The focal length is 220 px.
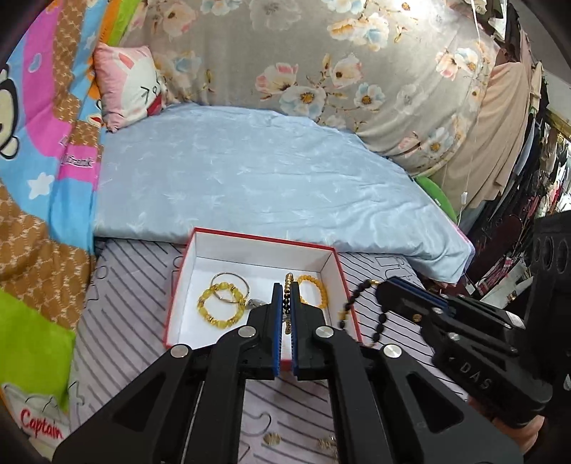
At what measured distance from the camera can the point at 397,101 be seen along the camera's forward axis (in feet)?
2.970

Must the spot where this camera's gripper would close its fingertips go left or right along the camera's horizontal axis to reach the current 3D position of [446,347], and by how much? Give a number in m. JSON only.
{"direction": "right", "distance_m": 0.078}

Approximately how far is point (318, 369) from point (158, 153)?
1.952 feet

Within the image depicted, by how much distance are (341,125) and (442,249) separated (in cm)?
82.7

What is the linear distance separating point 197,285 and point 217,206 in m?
0.159

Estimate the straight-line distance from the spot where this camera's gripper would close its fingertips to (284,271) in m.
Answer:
0.247

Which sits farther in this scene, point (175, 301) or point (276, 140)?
point (276, 140)

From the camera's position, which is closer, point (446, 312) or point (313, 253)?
point (446, 312)

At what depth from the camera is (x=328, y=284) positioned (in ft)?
1.162

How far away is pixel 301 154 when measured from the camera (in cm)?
73.0

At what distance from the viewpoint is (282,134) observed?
0.839m

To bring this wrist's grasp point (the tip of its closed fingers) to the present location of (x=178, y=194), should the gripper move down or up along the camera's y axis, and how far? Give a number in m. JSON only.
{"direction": "up", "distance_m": 0.107}

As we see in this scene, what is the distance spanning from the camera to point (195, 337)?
24.6 centimetres

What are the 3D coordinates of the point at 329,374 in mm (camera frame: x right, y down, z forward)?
(15, 49, 62)

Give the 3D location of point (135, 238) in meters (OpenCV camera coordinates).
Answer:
(-0.254, 0.012, 0.307)

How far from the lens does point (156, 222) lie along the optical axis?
0.322m

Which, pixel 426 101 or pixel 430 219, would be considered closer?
pixel 430 219

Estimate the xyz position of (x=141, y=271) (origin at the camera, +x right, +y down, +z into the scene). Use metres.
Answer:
(-0.225, 0.062, 0.285)

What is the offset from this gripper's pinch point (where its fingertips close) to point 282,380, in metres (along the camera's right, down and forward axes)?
(-0.004, 0.155, 0.103)

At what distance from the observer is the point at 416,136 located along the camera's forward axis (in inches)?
38.95

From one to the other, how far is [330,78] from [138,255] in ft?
3.400

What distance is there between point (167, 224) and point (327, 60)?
960mm

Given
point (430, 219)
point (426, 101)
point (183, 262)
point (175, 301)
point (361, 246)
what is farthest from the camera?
point (426, 101)

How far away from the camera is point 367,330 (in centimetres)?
32.1

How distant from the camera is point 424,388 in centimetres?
4.6

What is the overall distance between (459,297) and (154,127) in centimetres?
85.9

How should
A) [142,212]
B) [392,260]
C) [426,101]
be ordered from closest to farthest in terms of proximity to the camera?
[142,212] < [392,260] < [426,101]
